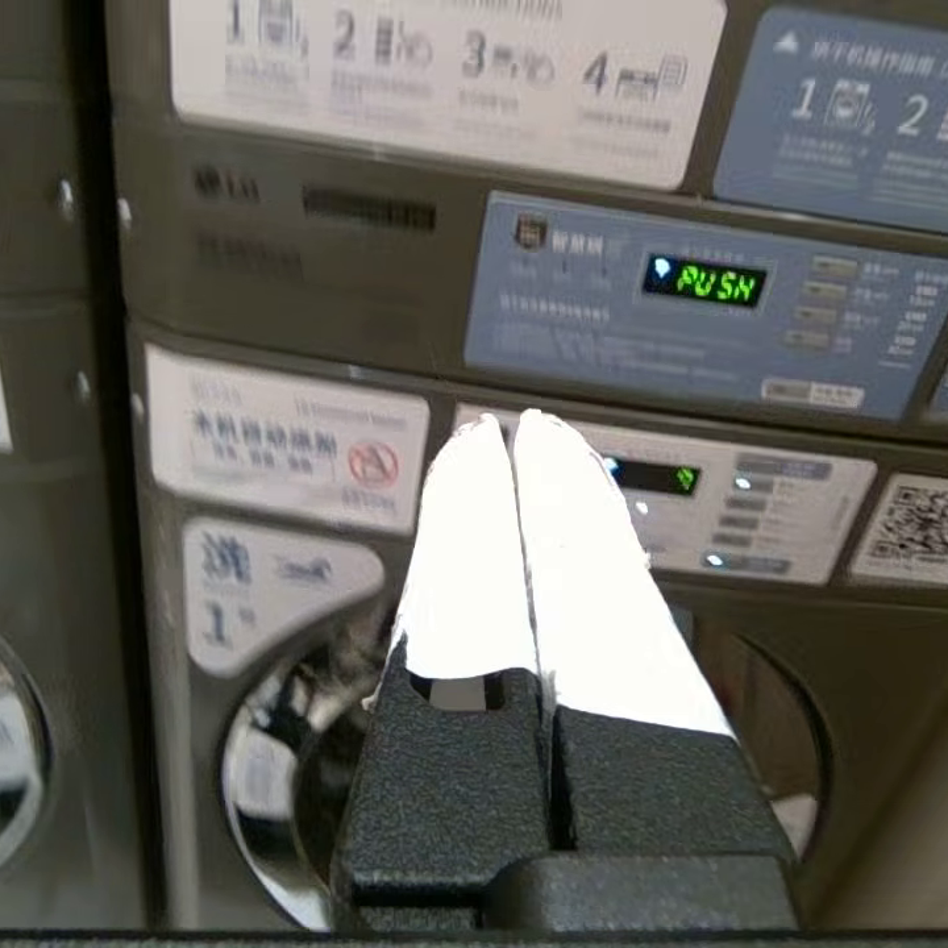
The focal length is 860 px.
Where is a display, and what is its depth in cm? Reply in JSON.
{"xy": [678, 278], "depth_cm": 48.9}
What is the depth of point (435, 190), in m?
0.473
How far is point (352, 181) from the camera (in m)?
0.476
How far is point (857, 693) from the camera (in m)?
0.678
